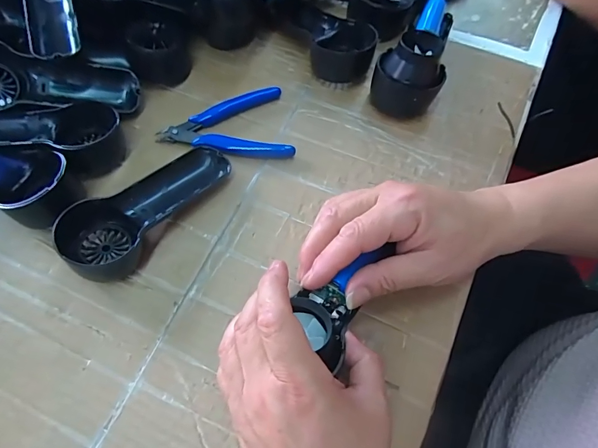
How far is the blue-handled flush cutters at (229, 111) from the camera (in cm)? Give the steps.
Edge pixels: (157, 133), (295, 152)
Physical span ≈ 13.0 cm
Span in the image = √((295 - 157)² + (152 - 133)²) = 139 px
Focal length ≈ 380 px
Depth = focal length × physical span / span in the image = 380 × 13.0 / 139 = 35.5 cm
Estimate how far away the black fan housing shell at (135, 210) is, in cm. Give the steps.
Edge pixels: (57, 252), (230, 171)
Physical span ≈ 15.6 cm
Span in the image = √((230 - 57)² + (252 - 171)²) = 191 px
Depth = focal length × physical span / span in the image = 380 × 15.6 / 191 = 31.0 cm
